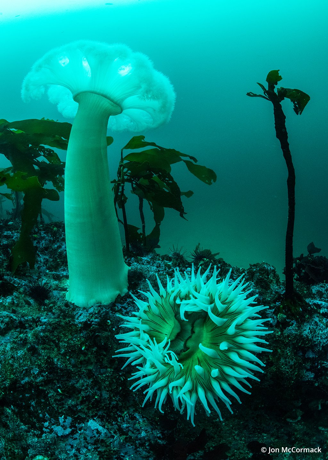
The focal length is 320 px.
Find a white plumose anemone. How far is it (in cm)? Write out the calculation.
Pixel: (86, 167)
Opposite edges: (91, 305), (100, 43)
Size in the image = √((100 − 91)² + (305 − 43)²) = 262 px
Real size ≈ 46.2 cm
Distance = focal length × real size ÷ size in the image = 320 × 46.2 ÷ 262 = 56.4 cm
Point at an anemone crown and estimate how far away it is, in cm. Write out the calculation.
Pixel: (194, 342)
Opposite edges: (134, 390), (255, 296)
Size in the image = √((255 − 134)² + (390 − 296)²) = 153 px
Real size ≈ 20.8 cm
Distance = focal length × real size ÷ size in the image = 320 × 20.8 ÷ 153 = 43.5 cm
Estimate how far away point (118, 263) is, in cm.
61.3
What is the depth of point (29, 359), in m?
0.461
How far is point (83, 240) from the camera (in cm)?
57.7
